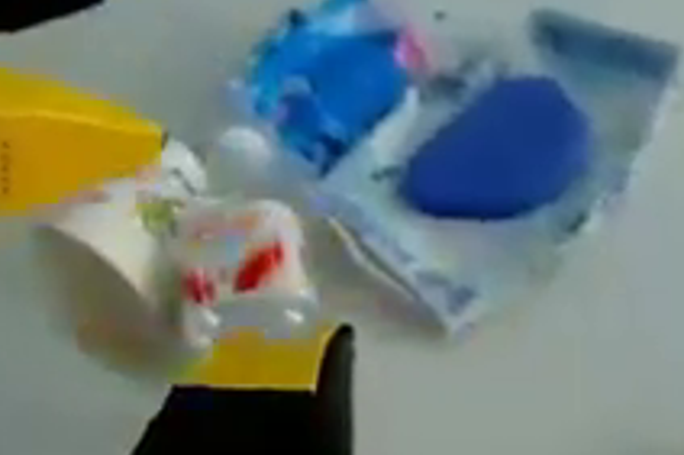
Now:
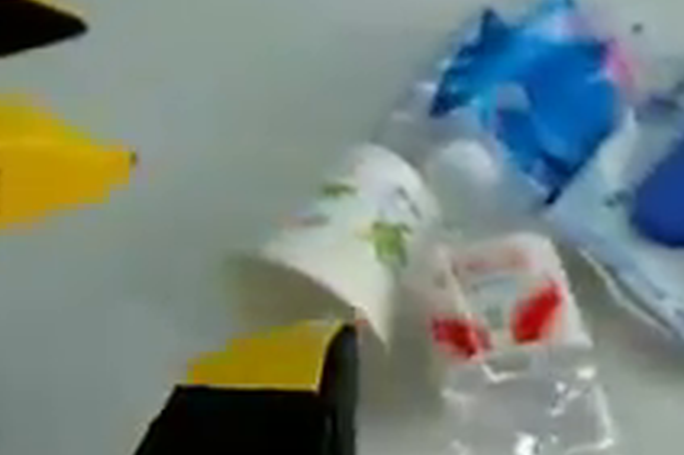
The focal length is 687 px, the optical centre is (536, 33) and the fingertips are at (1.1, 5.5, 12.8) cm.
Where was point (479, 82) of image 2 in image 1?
[264, 74]
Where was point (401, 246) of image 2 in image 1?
[171, 218]
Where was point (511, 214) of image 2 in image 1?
[270, 187]
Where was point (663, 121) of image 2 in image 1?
[445, 98]
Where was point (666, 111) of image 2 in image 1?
[450, 89]
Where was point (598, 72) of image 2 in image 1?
[387, 58]
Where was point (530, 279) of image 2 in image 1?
[257, 237]
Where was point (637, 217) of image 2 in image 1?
[404, 190]
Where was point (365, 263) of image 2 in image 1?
[134, 232]
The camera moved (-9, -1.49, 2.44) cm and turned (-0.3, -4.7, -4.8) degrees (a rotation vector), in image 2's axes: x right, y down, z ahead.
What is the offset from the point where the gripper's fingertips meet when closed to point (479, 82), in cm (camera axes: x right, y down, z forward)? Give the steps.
Match in image 1: (264, 74)
Lens distortion: too large to triangulate
Depth ≈ 32.6 cm
Right of the camera = (x - centre x) * depth / focal length = (479 - 536) * 32.6 / 687 = -2.7 cm
Down from the camera = (y - centre y) * depth / focal length = (82 - 33) * 32.6 / 687 = 2.3 cm
From the fingertips = (right, down, depth) - fingertips = (-2.7, 2.3, 32.6) - (1.1, 5.5, 12.8) = (-3.8, -3.2, 19.8) cm
Between the fingers? no
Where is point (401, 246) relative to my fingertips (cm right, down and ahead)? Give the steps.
Match in image 1: (171, 218)
Lens distortion: too large to triangulate
Depth ≈ 23.9 cm
Right of the camera ≈ -4.9 cm
Down from the camera ≈ 7.8 cm
From the fingertips = (right, down, depth) - fingertips = (-4.9, 7.8, 23.9) - (1.1, 5.5, 12.8) = (-6.0, 2.3, 11.1) cm
Between the fingers? no
